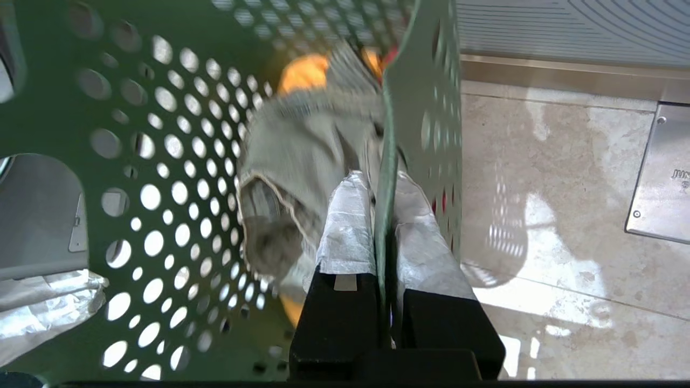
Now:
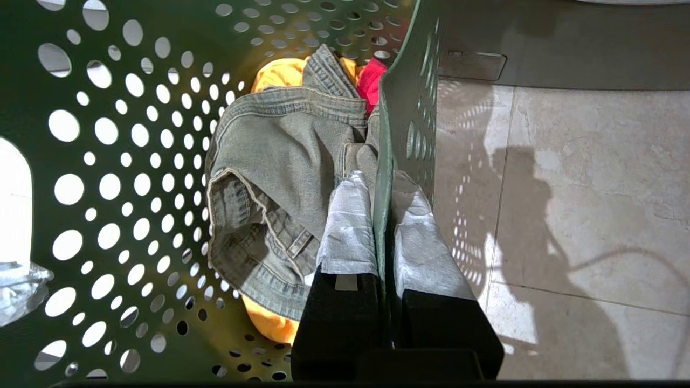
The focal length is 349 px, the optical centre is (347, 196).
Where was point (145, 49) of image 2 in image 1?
[171, 62]
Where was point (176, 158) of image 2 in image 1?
[209, 165]
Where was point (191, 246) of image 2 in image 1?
[229, 249]
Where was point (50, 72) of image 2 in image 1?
[88, 94]
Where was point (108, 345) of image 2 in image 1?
[161, 345]
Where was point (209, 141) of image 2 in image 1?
[239, 147]
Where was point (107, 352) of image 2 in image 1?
[159, 351]
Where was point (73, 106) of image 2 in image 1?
[112, 125]
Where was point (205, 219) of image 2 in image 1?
[239, 222]
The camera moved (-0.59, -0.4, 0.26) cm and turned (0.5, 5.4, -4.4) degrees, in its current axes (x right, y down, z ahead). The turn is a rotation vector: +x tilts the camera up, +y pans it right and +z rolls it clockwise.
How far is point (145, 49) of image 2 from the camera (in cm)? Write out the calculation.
Same point in image 1: (171, 62)
Lens distortion: small
Without the rotation = (171, 62) rotated by (-0.5, -5.4, 4.4) degrees = (140, 43)
Shift in y = 43 - 49 = -6 px, too small to triangulate
Depth by eye ≈ 23.0 cm
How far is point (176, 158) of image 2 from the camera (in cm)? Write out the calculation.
Same point in image 1: (209, 165)
Lens distortion: small
Without the rotation = (209, 165) rotated by (-0.5, -5.4, 4.4) degrees = (172, 155)
Shift in x = 172 - 176 = -4 px, too small to triangulate
Depth by eye ≈ 25.9 cm
